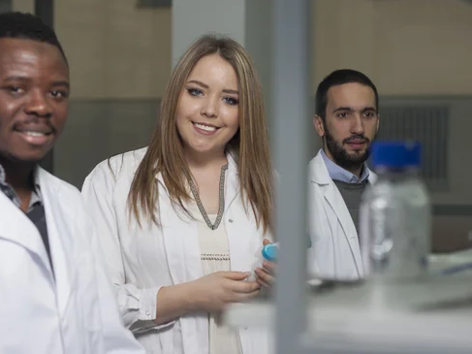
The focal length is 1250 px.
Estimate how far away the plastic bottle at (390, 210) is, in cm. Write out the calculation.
Endpoints: (395, 141), (395, 278)
Physical size ≈ 14.7 cm
Apparent size = 278 − 141 = 137 px
Depth = focal length × physical size ÷ apparent size = 1250 × 14.7 ÷ 137 = 134.1 cm
